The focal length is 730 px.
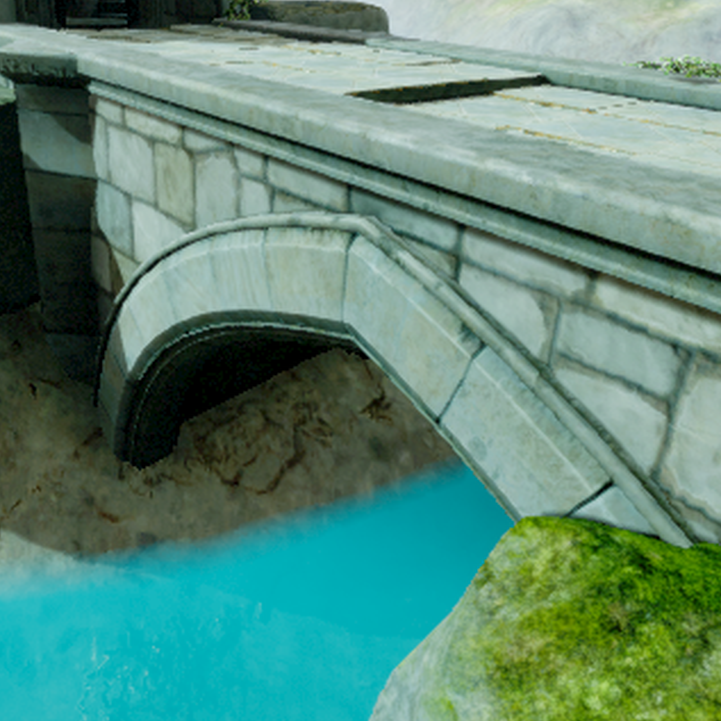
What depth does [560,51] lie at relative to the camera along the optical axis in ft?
137

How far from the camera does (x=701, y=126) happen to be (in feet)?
17.3

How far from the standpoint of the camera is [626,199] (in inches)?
114

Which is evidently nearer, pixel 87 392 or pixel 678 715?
pixel 678 715

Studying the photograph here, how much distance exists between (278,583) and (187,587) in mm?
998

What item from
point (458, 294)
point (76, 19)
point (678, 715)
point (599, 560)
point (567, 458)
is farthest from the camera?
point (76, 19)

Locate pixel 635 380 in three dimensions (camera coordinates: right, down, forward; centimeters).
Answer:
(114, 7, 322)

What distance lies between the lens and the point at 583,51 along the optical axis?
1616 inches

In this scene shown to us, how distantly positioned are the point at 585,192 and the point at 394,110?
1.69 m

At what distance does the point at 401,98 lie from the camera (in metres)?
5.64

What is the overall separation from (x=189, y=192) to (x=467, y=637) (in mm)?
3829

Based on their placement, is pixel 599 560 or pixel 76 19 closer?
pixel 599 560

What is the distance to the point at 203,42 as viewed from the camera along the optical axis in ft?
27.2

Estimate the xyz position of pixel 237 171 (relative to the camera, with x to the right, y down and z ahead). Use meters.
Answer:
(-0.88, -1.34, 4.98)

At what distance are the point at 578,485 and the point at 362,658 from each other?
17.5 feet

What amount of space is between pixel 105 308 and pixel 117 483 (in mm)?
2060

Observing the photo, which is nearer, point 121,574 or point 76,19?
point 121,574

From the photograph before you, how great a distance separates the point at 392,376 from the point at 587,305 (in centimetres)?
133

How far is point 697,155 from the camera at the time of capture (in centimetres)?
443

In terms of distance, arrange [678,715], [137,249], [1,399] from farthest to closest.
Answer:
[1,399]
[137,249]
[678,715]

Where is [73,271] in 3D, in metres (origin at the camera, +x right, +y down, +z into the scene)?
(-3.14, -0.98, 7.60)

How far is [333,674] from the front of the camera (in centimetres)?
783

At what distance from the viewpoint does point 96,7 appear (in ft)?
39.0
